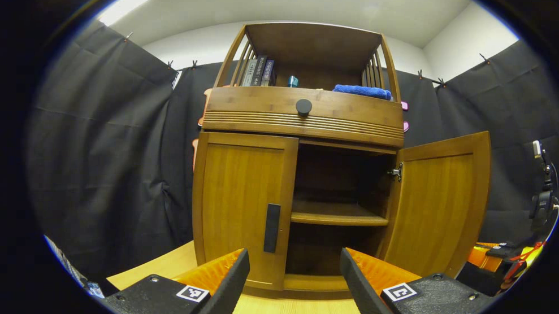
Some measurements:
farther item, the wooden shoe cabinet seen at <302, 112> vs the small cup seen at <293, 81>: The small cup
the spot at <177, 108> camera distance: 117 centimetres
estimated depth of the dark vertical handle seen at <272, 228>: 40 centimetres
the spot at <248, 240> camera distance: 44 centimetres
